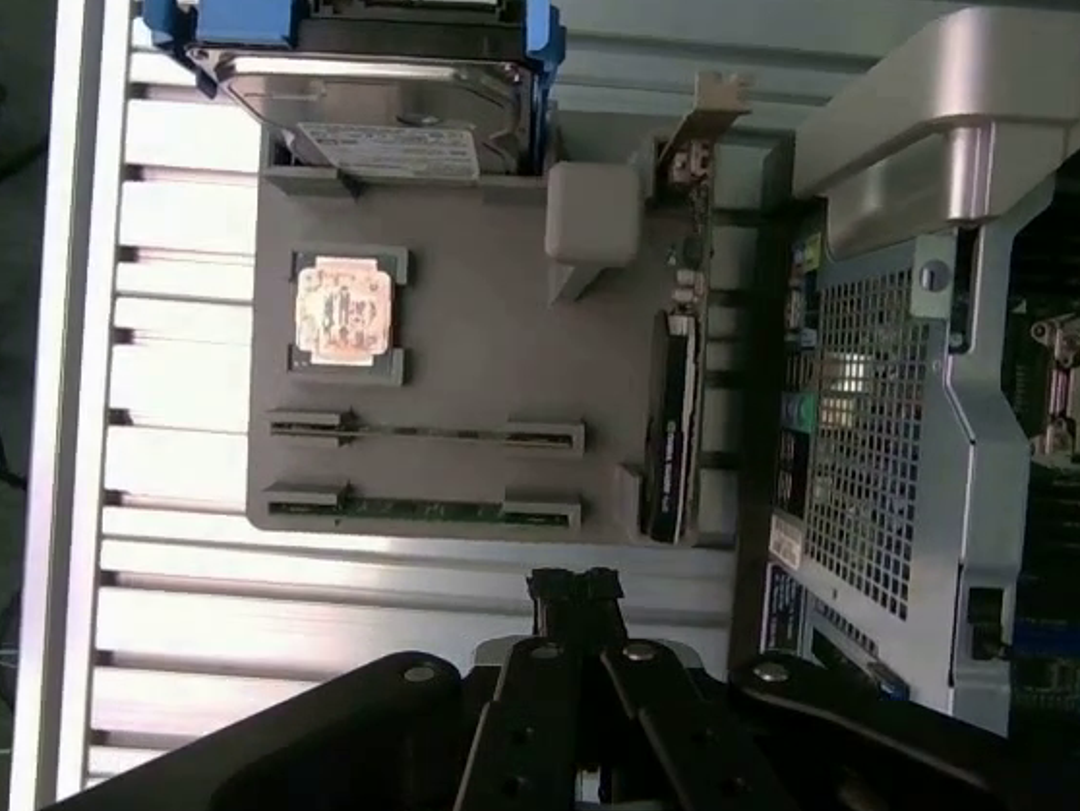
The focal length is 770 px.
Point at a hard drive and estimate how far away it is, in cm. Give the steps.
Pixel: (391, 90)
Edge pixels: (183, 65), (546, 94)
Span in the image = √((546 - 183)² + (94 - 65)²) = 364 px
Real span ≈ 11.1 cm
Distance = focal length · real span / span in the image = 770 · 11.1 / 364 = 23.5 cm
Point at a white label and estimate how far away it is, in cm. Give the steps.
Pixel: (370, 151)
Edge pixels: (321, 150), (475, 156)
Span in the image = √((475 - 321)² + (156 - 150)²) = 154 px
Real span ≈ 6.1 cm
Distance = focal length · real span / span in the image = 770 · 6.1 / 154 = 30.5 cm
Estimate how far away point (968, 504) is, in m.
0.206
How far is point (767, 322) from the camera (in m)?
0.366
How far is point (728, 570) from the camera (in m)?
0.377
